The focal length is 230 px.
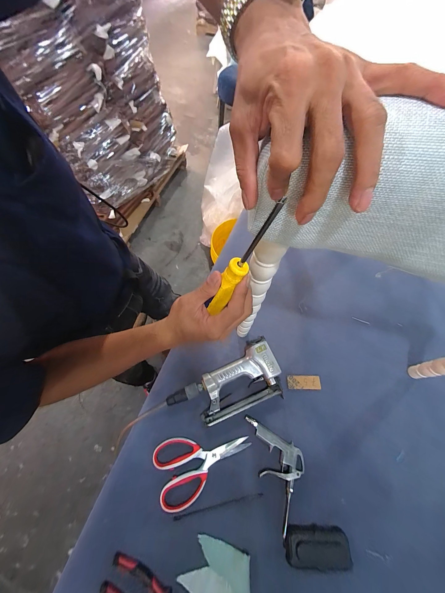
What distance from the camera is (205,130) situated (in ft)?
7.81

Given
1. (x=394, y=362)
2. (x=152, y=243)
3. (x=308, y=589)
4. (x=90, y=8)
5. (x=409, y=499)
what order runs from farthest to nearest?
1. (x=152, y=243)
2. (x=90, y=8)
3. (x=394, y=362)
4. (x=409, y=499)
5. (x=308, y=589)

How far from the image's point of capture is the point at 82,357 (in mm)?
336

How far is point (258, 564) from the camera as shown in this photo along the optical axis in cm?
38.9

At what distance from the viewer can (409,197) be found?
0.546 ft

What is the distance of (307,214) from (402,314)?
62.9 cm

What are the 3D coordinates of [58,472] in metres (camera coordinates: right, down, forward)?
(-0.710, 0.760, 0.996)

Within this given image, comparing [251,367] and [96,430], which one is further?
[96,430]

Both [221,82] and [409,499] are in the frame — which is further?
[221,82]

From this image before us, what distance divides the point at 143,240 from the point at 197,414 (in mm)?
1419

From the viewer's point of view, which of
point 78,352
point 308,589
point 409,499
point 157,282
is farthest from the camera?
point 157,282

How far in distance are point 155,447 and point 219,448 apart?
0.416 feet

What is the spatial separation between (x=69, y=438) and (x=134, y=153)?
164.3 centimetres

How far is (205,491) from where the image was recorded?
1.423 feet

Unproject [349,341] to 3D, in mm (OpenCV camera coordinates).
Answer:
(320, 114, 580)

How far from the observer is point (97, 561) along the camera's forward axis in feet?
1.27

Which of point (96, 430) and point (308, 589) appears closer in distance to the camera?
point (308, 589)

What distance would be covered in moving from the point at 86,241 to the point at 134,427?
0.43 meters

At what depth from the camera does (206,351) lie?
0.58 meters

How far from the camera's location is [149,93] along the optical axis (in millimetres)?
1448

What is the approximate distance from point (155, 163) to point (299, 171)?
173.4 centimetres

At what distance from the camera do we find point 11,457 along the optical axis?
40.14 inches

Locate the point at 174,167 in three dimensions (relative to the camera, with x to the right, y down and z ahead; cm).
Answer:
(-40.0, -106.5, 191.0)
